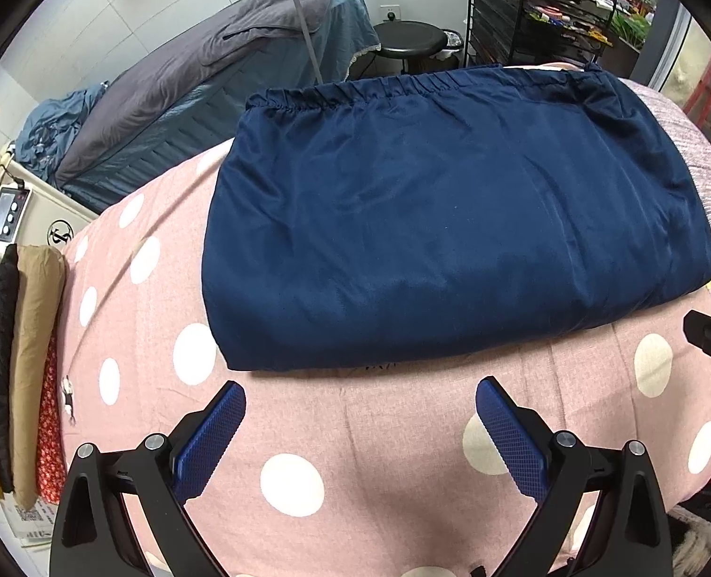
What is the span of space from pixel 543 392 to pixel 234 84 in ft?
3.21

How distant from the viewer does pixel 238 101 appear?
2.359 ft

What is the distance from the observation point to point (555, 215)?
0.548 feet

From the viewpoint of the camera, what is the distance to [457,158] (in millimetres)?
198

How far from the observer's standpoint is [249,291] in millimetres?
211

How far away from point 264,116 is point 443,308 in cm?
23.9

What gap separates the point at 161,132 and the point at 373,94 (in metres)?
0.99

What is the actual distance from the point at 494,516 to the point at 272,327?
0.850ft

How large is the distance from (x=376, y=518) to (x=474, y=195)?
281 millimetres

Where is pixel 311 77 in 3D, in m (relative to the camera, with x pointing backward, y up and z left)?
(-0.697, 0.629, 0.133)

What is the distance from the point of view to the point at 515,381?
0.724 feet

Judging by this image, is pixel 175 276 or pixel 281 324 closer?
pixel 281 324

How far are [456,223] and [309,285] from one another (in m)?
0.11

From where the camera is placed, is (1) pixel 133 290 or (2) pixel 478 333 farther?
(1) pixel 133 290

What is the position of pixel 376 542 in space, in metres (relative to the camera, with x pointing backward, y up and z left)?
(-0.192, -0.234, -0.018)

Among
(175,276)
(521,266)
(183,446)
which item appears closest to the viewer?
(183,446)

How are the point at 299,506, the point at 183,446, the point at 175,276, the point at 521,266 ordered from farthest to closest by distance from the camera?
the point at 175,276, the point at 299,506, the point at 521,266, the point at 183,446

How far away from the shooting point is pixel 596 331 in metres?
0.21

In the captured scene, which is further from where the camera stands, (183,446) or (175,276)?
(175,276)

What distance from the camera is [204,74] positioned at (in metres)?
0.58

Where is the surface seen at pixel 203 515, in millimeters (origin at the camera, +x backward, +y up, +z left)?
(-223, -257, 177)

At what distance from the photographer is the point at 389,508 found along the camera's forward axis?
204 millimetres

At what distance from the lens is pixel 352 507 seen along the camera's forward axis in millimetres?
209
